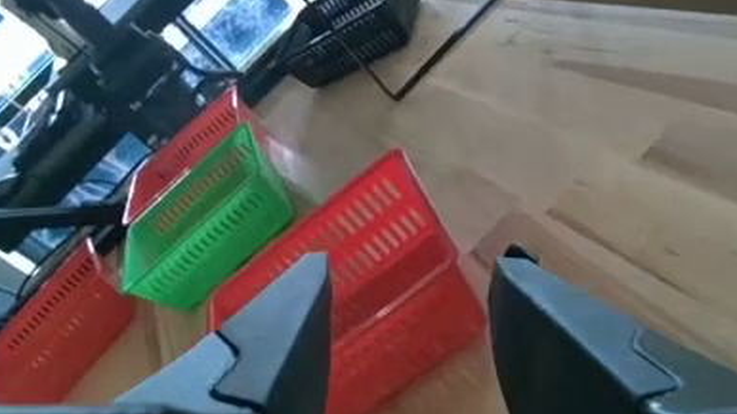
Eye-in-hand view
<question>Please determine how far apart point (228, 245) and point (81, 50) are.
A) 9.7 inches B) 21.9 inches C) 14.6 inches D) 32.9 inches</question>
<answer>C)</answer>
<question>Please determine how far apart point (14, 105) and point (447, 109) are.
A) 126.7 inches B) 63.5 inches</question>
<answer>A)</answer>
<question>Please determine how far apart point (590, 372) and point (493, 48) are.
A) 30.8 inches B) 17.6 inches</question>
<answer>B)</answer>
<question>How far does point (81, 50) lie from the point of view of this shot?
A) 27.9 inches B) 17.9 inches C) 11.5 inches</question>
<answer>A)</answer>
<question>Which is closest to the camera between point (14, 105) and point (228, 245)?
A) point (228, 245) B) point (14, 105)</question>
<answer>A)</answer>
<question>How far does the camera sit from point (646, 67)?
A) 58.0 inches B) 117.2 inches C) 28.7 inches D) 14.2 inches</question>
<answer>D)</answer>
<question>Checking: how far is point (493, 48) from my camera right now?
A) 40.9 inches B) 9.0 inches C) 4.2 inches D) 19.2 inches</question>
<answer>D)</answer>
